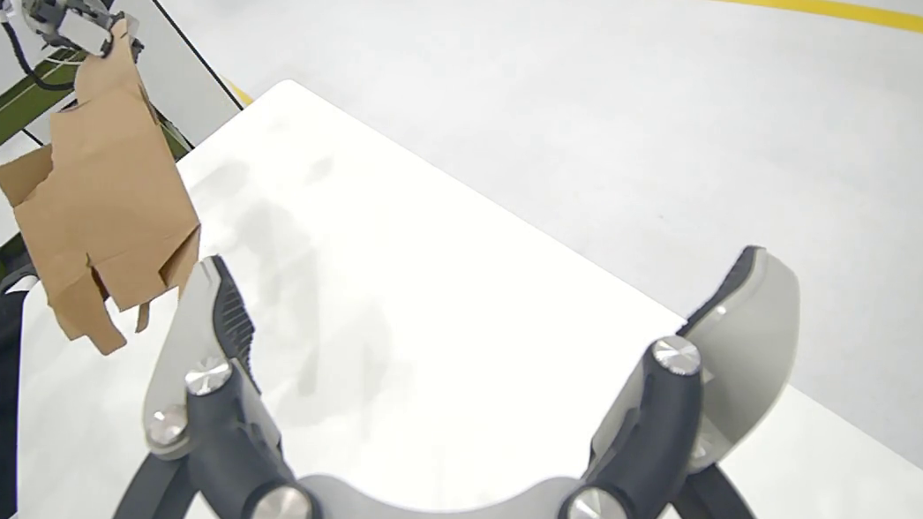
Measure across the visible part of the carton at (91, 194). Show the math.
Actual span ~ 12.1 cm
Edge pixels: (17, 222), (174, 164)
Span in the image = sqrt((174 - 17)**2 + (222 - 164)**2) = 167 px
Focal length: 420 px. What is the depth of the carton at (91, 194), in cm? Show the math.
Distance from the camera = focal length * actual span / span in the image = 420 * 12.1 / 167 = 30.4 cm
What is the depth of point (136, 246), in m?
0.289
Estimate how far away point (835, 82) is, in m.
1.129
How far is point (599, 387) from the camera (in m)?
0.294
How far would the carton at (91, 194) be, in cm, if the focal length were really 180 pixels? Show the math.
Distance from the camera = focal length * actual span / span in the image = 180 * 12.1 / 167 = 13.0 cm
